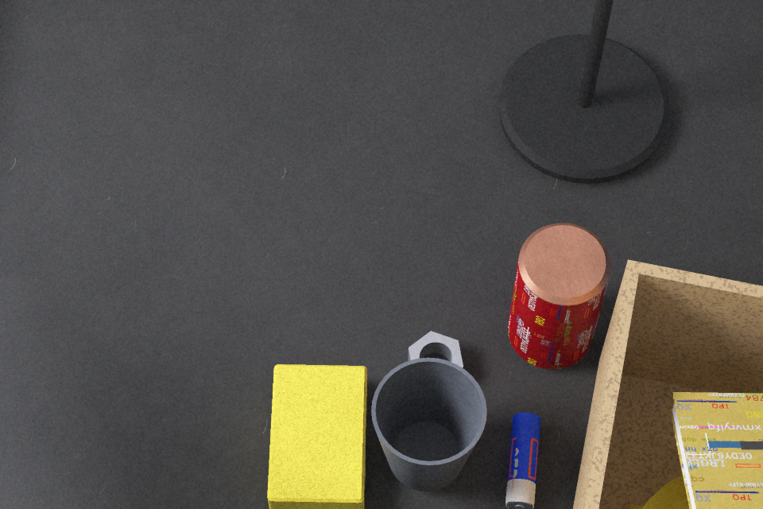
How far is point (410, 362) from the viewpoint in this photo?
48.49 inches

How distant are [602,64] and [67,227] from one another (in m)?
0.46

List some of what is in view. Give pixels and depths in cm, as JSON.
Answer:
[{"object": "battery", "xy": [523, 461], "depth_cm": 126.9}]

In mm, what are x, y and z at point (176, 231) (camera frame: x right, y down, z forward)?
(-164, -18, 1379)

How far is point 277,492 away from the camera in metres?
1.25

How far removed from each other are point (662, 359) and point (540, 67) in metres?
0.29

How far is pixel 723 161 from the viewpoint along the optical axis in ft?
4.63

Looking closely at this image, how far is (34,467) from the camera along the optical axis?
1.29 metres

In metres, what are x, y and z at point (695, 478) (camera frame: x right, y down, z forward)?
(0.201, 0.143, 1.106)

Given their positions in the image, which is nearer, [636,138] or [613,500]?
[613,500]

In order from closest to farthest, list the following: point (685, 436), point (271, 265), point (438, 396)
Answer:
point (685, 436)
point (438, 396)
point (271, 265)

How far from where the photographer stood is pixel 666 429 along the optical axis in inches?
51.19

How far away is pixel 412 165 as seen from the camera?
140.8 centimetres

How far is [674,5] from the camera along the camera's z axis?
1.48m

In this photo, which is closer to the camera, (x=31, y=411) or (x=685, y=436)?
(x=685, y=436)

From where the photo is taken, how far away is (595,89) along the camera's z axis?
1420 mm

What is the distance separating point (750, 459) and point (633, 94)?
1.310ft

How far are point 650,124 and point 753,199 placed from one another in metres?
0.10
